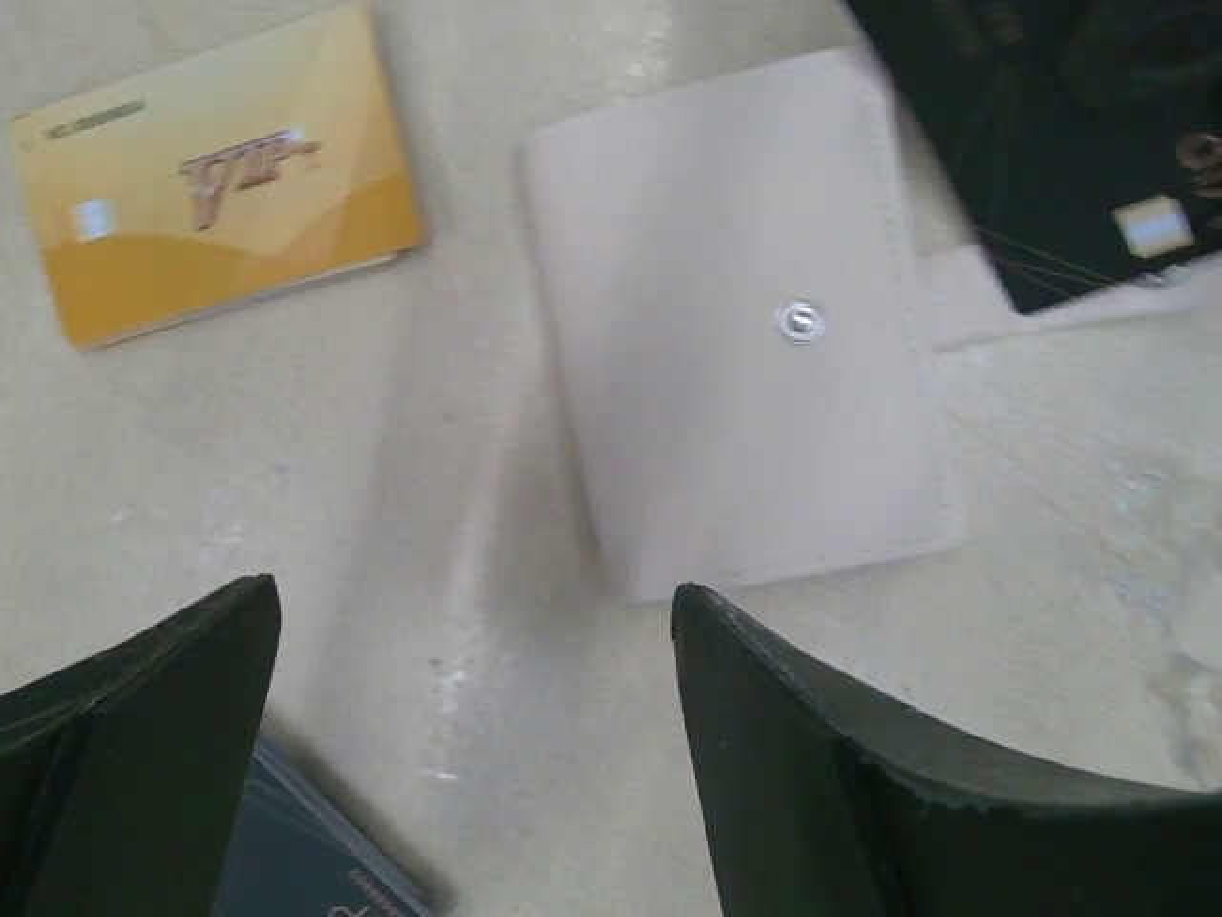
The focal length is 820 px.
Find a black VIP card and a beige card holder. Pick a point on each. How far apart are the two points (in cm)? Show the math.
Black VIP card: at (1114, 191), depth ~ 15.6 cm
Beige card holder: at (715, 191), depth ~ 17.1 cm
Gap across the image ~ 7.4 cm
Depth gap = 17.1 - 15.6 = 1.5 cm
Straight-line distance = sqrt(gap across the image**2 + depth gap**2) = sqrt(7.4**2 + 1.5**2) = 7.6 cm
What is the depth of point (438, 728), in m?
0.207
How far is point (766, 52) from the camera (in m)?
0.179
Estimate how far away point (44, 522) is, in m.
0.213
